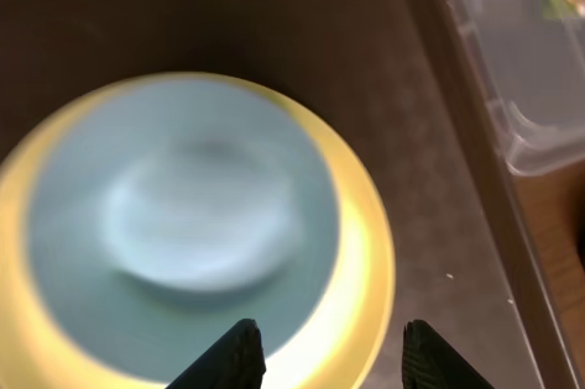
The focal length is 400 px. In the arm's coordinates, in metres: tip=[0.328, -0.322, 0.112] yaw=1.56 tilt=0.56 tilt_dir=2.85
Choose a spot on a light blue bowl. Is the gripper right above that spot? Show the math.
Light blue bowl: at (182, 219)
Spot straight below the gripper: (287, 285)
Gap right in the image ≈ -0.051 m
Gap up in the image ≈ 0.032 m
Image right, in the arm's axes = (cos(yaw), sin(yaw)) = (cos(1.56), sin(1.56)) = (0.011, 1.000)
Image up, in the arm's axes = (-sin(yaw), cos(yaw)) = (-1.000, 0.011)
Move = gap right × image right + gap up × image up = -0.051 × (0.011, 1.000) + 0.032 × (-1.000, 0.011) = (-0.033, -0.051) m
Target = tip + move = (0.328, -0.322) + (-0.033, -0.051) = (0.295, -0.373) m
Distance to move = √((-0.033)² + (-0.051)²) = 0.061 m
Lined up (within 0.02 m)? 0.061 ≥ 0.02, so no
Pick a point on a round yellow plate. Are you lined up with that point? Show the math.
Round yellow plate: at (50, 384)
Spot straight below the gripper: (287, 285)
Gap right in the image ≈ -0.109 m
Gap up in the image ≈ -0.045 m
Image right, in the arm's axes = (cos(yaw), sin(yaw)) = (cos(1.56), sin(1.56)) = (0.011, 1.000)
Image up, in the arm's axes = (-sin(yaw), cos(yaw)) = (-1.000, 0.011)
Move = gap right × image right + gap up × image up = -0.109 × (0.011, 1.000) + (-0.045) × (-1.000, 0.011) = (0.044, -0.109) m
Target = tip + move = (0.328, -0.322) + (0.044, -0.109) = (0.372, -0.431) m
Distance to move = √(0.044² + (-0.109)²) = 0.118 m
Lined up (within 0.02 m)? 0.118 ≥ 0.02, so no
